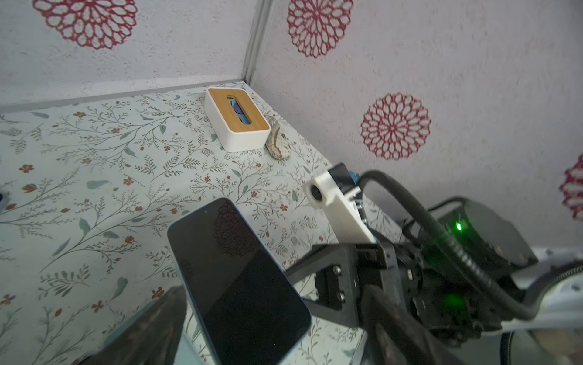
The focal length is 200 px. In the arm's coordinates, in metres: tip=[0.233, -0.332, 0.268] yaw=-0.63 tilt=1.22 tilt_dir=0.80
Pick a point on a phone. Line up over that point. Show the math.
Phone: at (233, 277)
Spot straight below the gripper: (232, 329)
Offset right in the picture: about -0.004 m
Offset up in the picture: about 0.036 m
Picture right, in the arm's axes = (cos(yaw), sin(yaw)) = (cos(-0.63), sin(-0.63)) = (0.808, -0.589)
Picture up, in the arm's axes = (-sin(yaw), cos(yaw)) = (0.589, 0.808)
Move = offset right * picture right + offset up * picture up = -0.004 * (0.808, -0.589) + 0.036 * (0.589, 0.808) = (0.018, 0.031) m
New position = tip + move = (0.233, -0.332) + (0.018, 0.031) = (0.251, -0.301) m
Distance to move = sqrt(0.018^2 + 0.031^2) = 0.036 m
Lined up before moving (within 0.02 m)? 0.036 >= 0.02, so no
